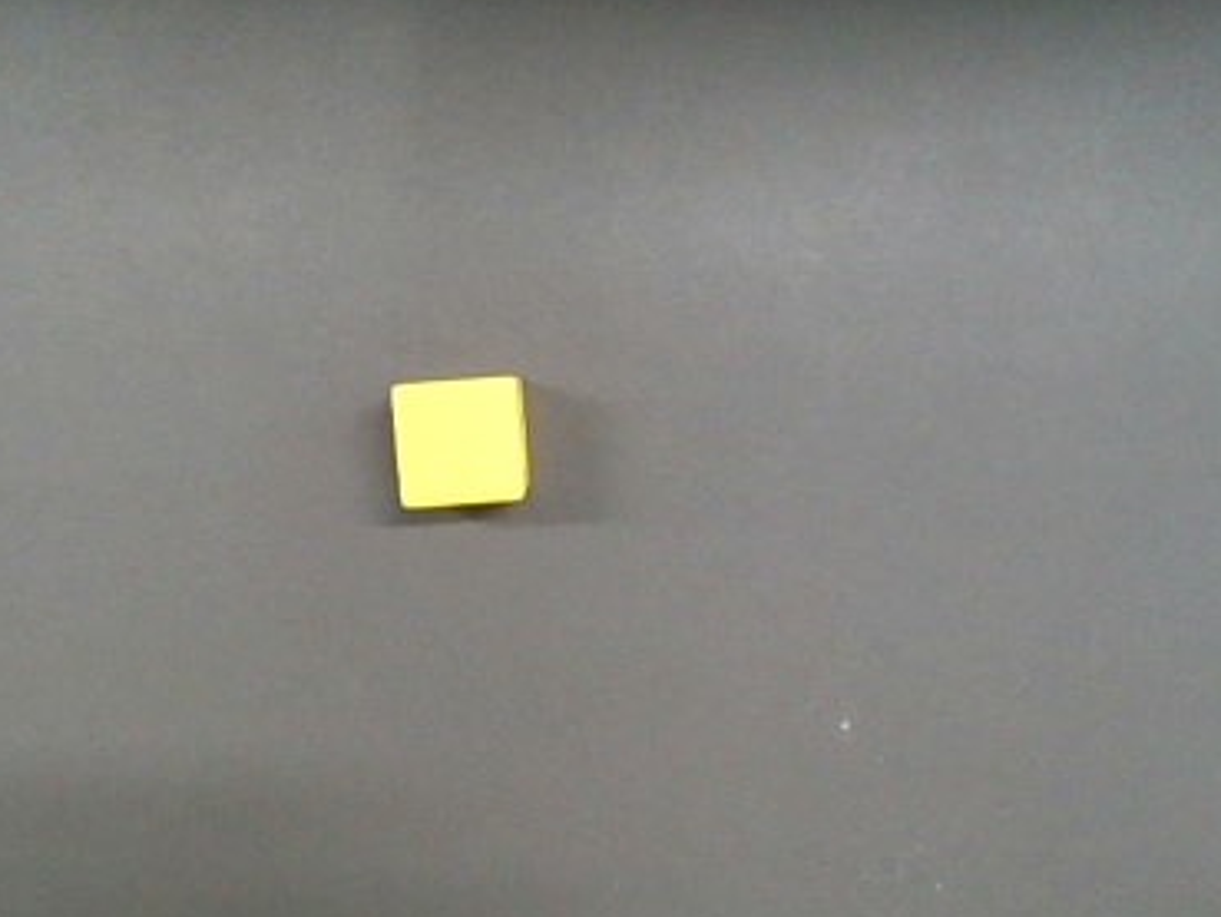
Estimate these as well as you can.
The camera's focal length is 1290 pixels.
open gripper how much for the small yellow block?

5.2 cm

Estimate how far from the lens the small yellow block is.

51.5 cm

